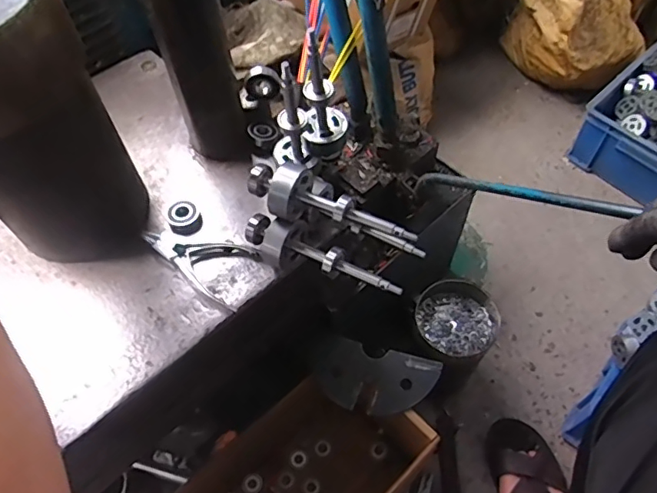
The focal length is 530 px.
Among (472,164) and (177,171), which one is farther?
(472,164)

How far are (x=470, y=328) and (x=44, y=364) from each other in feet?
1.842

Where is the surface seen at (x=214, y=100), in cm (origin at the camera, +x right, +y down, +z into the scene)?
(-11.6, -14.9, 56.6)

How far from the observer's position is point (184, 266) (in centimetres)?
54.0

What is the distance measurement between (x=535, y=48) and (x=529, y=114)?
15.3 centimetres

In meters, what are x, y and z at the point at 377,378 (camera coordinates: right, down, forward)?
(0.070, 0.186, 0.724)

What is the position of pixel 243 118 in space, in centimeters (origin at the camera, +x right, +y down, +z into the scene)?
(-9.4, -14.4, 62.2)

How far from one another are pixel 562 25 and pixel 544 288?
582mm

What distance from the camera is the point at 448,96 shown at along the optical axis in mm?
1327

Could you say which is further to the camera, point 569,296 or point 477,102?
point 477,102

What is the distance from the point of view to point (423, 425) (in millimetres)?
691

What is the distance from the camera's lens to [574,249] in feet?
3.447

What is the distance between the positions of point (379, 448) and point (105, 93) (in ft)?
2.128

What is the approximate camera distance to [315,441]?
2.777 ft

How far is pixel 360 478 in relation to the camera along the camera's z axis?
0.823 m

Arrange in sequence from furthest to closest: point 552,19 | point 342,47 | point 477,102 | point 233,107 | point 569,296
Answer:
1. point 477,102
2. point 552,19
3. point 569,296
4. point 342,47
5. point 233,107

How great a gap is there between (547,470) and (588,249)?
0.467 m

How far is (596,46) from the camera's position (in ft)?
4.089

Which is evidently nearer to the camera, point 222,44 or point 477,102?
point 222,44

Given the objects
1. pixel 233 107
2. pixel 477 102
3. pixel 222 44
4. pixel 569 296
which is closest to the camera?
pixel 222 44

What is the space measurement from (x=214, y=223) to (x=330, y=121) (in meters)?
0.170

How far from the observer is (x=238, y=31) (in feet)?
3.058

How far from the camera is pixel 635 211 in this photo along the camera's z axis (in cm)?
42.6
